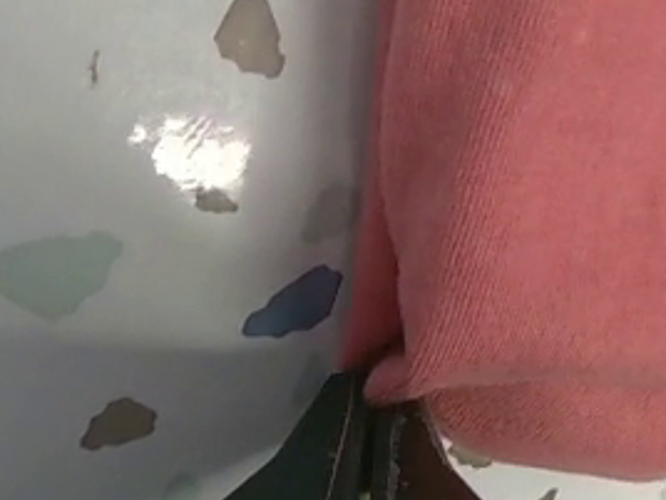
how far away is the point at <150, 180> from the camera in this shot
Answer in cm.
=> around 12.4 centimeters
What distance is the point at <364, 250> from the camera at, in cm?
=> around 14.0 centimeters
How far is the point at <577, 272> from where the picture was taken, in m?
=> around 0.140 meters
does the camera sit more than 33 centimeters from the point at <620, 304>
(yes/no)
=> no
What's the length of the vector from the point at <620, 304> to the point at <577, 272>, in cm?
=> around 1.1 centimeters
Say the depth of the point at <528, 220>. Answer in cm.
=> around 13.3 centimeters
